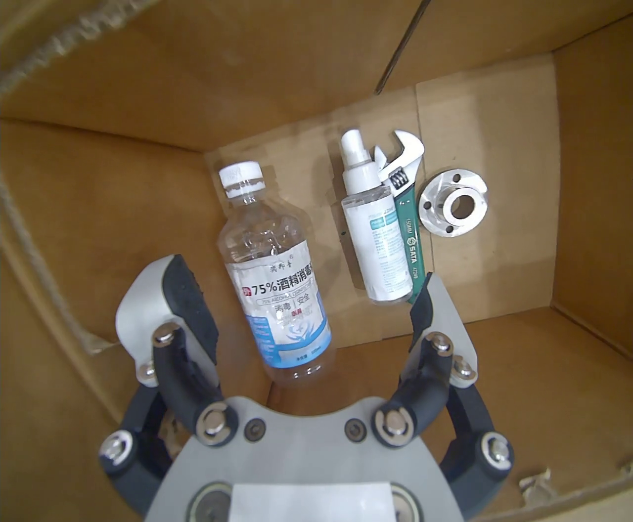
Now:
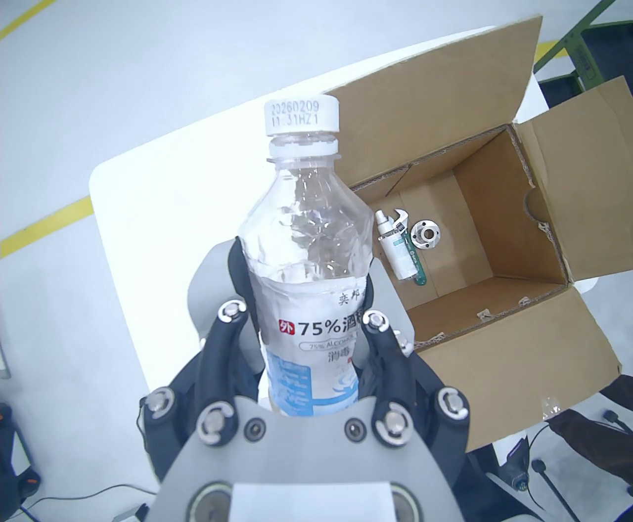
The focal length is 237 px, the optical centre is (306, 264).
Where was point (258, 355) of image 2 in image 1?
moved
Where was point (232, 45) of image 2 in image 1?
out of view
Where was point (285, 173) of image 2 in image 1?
moved
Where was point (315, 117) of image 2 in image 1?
moved
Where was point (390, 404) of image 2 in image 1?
on the gripper
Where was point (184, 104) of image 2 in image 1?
out of view
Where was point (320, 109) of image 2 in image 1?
moved
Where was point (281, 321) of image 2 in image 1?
moved
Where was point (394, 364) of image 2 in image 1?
on the gripper
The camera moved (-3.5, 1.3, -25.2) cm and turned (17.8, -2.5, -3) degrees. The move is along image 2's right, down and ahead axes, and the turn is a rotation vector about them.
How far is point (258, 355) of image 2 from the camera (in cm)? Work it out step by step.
In image 1: it moved, so can't triangulate
Estimated depth ≈ 9.6 cm
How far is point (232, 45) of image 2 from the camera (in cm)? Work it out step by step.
In image 1: out of view, so can't triangulate
Estimated depth ≈ 118.2 cm
